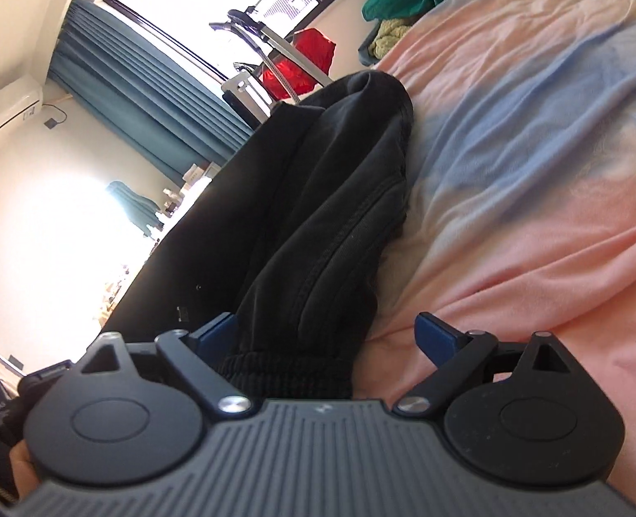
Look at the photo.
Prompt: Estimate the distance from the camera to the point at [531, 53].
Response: 8.7 in

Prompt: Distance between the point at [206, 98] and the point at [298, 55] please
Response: 34.7 in

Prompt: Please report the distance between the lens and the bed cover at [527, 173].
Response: 6.5 in

